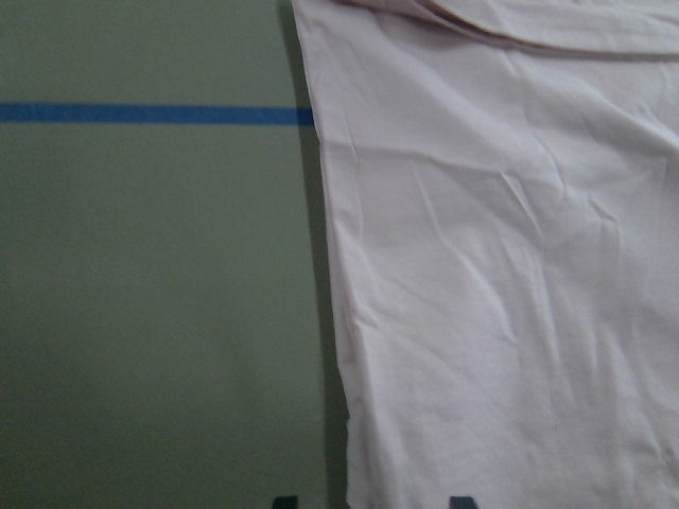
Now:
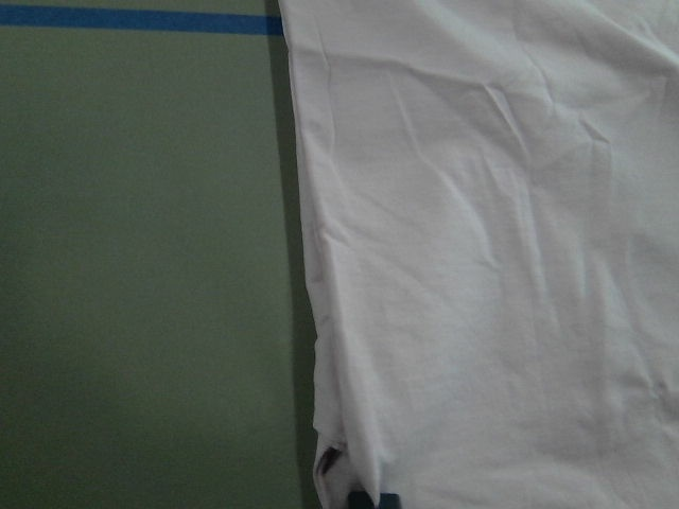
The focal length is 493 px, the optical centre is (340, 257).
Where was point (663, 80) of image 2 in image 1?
[664, 160]
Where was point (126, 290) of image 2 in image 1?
[170, 369]
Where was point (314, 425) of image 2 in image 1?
[347, 501]
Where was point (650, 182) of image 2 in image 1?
[655, 258]
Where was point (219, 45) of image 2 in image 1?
[254, 134]
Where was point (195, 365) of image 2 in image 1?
[234, 442]
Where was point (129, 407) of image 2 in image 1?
[173, 484]
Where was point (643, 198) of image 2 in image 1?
[649, 274]
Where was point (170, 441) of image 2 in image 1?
out of view
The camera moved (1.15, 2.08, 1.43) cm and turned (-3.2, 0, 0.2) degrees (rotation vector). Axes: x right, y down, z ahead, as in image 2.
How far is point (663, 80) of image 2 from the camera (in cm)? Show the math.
In image 1: (664, 160)
Lens distortion: small
With the camera's turn undone = (664, 160) rotated by (3.2, 0, -0.2) degrees = (668, 130)
Disparity in y = 130 - 80 = 50 px
Pixels from centre = 130 - 257 = -127 px
Depth = (focal length * move down - pixels from centre * move ahead) / disparity = (493 * 2.08 - (-127) * 1.43) / 50 = (1025.44 - (-181.61)) / 50 = 1207.05 / 50 = 24.1 cm
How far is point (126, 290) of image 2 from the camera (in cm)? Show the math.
In image 1: (170, 369)
Lens distortion: small
With the camera's turn undone = (170, 369) rotated by (3.2, 0, -0.2) degrees = (172, 341)
Disparity in y = 341 - 290 = 51 px
Pixels from centre = 341 - 257 = 84 px
Depth = (focal length * move down - pixels from centre * move ahead) / disparity = (493 * 2.08 - 84 * 1.43) / 51 = (1025.44 - 120.12) / 51 = 905.32 / 51 = 17.8 cm
